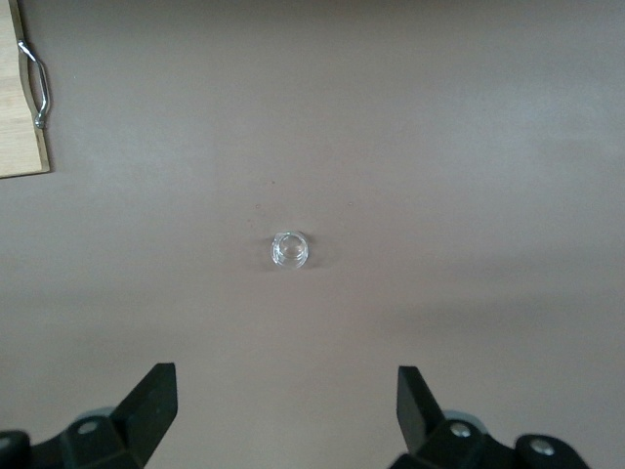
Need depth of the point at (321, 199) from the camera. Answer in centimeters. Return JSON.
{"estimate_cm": 54.0}
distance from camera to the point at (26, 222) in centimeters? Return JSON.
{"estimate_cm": 55.0}
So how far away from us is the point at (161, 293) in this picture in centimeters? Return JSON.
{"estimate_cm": 56.0}
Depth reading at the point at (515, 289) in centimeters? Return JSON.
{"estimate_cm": 55.1}
